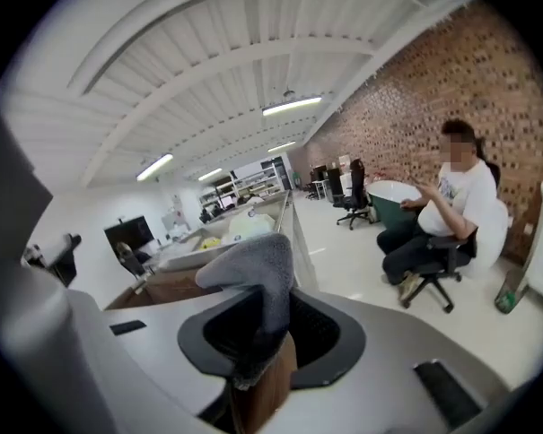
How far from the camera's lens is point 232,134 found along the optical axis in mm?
3639

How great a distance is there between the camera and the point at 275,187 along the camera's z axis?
5.044 meters

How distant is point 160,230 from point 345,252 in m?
4.709

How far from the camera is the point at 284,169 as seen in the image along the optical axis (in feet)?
16.408

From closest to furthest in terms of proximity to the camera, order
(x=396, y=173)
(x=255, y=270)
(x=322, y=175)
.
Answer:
(x=255, y=270) → (x=396, y=173) → (x=322, y=175)

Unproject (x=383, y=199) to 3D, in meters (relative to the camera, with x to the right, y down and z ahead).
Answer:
(1.467, -0.232, 1.457)

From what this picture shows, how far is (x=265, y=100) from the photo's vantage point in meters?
2.421

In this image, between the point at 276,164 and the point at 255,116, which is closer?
the point at 255,116

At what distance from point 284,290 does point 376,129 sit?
3.006 metres

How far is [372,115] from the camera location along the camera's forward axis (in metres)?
1.725

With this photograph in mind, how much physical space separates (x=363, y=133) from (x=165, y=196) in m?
5.698

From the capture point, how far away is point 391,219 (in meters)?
1.395

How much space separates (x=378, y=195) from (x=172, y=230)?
4.683 m

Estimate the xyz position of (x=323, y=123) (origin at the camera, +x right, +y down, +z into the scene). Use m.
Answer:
(1.562, -2.864, 3.481)

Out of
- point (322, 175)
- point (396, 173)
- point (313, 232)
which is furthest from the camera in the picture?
point (322, 175)

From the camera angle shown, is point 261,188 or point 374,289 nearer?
point 374,289

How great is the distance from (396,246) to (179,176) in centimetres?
600.7

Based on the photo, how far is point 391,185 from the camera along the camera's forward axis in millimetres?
1667

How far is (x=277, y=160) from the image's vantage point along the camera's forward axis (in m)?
4.942

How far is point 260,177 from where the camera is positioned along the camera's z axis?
4.997 m

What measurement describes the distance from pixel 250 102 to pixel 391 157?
2908 millimetres

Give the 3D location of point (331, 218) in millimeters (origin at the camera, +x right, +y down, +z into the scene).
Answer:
(1400, 31, 2991)
